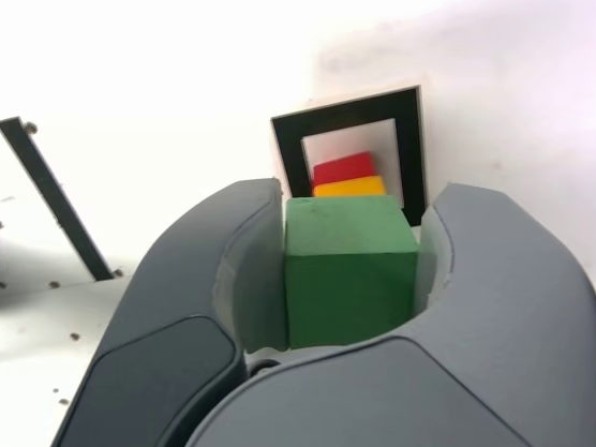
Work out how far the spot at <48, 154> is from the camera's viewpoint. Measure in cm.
~29.7 cm
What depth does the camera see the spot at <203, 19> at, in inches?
~9.7 in
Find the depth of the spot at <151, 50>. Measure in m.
~0.257 m
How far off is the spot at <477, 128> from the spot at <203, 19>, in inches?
~7.4 in
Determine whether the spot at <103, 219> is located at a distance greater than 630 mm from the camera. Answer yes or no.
no
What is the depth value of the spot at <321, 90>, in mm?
~269 mm
